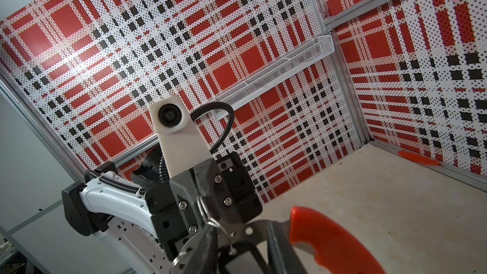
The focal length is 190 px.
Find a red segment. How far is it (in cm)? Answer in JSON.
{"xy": [34, 37], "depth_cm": 59.8}
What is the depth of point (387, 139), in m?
0.713
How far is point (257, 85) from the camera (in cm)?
67.8
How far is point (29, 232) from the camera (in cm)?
76.2
